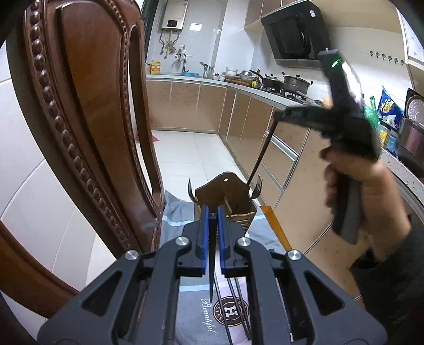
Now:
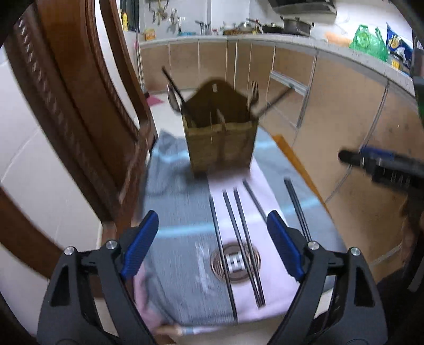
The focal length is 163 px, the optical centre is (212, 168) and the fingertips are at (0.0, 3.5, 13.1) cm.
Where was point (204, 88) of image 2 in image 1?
[216, 179]
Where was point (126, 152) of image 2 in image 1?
[147, 222]
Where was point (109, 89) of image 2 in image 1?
[138, 172]
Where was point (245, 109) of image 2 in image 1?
[246, 195]
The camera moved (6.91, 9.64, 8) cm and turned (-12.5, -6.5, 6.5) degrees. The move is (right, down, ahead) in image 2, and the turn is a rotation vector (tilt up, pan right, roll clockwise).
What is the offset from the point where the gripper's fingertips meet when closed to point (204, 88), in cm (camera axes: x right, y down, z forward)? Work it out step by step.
Same point in image 1: (216, 179)
Lens distortion: too large to triangulate
Estimated depth ≈ 28.8 cm
Right of the camera ≈ -1.5 cm
Down from the camera ≈ -15.4 cm
Offset = (right, down, depth) - fingertips = (-1.5, -15.4, 28.8) - (0.0, 3.5, 13.1) = (-1.5, -18.9, 15.7) cm
Between the fingers? no
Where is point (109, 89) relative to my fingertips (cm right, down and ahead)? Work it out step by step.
Same point in image 1: (138, 172)
Lens distortion: too large to triangulate
Estimated depth ≈ 20.8 cm
Right of the camera ≈ -17.0 cm
Down from the camera ≈ -13.2 cm
Offset = (right, down, depth) - fingertips = (-17.0, -13.2, 20.8) - (0.0, 3.5, 13.1) = (-17.0, -16.7, 7.7) cm
Between the fingers? no
